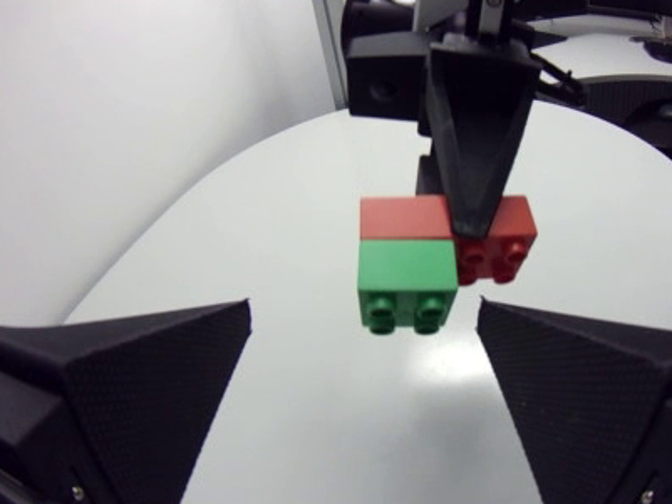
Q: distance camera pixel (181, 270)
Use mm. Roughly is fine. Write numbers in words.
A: five hundred fifty-five millimetres
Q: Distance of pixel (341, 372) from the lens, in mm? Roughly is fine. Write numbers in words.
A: three hundred seventy-one millimetres
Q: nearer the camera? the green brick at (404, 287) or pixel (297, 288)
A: the green brick at (404, 287)
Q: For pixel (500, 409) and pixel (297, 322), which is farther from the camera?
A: pixel (297, 322)
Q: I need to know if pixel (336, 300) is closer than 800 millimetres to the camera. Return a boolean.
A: true
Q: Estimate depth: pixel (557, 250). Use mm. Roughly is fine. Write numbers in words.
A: four hundred nine millimetres
